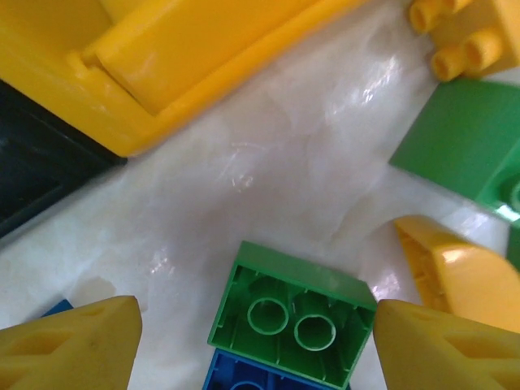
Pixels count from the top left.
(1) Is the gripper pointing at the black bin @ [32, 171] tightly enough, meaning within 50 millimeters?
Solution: No
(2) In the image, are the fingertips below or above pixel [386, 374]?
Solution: The fingertips appear above pixel [386, 374] in the image.
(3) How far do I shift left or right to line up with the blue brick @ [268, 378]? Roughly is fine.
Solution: 4 millimeters right.
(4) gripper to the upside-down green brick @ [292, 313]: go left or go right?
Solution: The answer is right.
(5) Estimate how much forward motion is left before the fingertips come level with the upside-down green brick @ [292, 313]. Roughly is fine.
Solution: Still 12 millimeters.
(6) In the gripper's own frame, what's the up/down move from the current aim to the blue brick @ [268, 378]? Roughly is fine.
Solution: A correction of 33 millimeters down.
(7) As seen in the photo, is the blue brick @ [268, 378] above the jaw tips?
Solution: No.
